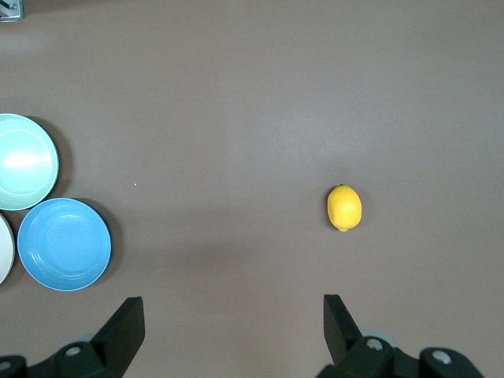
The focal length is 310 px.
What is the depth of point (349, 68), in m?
0.606
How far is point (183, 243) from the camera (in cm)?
64.4
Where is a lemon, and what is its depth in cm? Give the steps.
Position in the image: (343, 201)
Edge pixels: (344, 185), (344, 231)
Span in the image = 231 − 185 = 46 px
Actual span ≈ 8.9 cm
Distance from the camera = focal length × actual span / span in the image = 310 × 8.9 / 46 = 60.0 cm
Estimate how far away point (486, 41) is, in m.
0.595
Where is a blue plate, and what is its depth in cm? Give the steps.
Position in the image: (64, 236)
Edge pixels: (18, 244), (110, 244)
Span in the image = 110 − 18 = 92 px
Actual span ≈ 19.3 cm
Distance from the camera = focal length × actual span / span in the image = 310 × 19.3 / 92 = 65.0 cm
